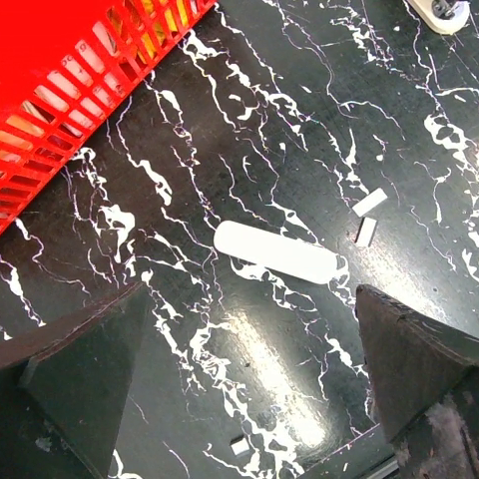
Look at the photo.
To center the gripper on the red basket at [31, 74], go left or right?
Hmm, left.

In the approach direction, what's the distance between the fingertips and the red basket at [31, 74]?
About 17.8 centimeters.

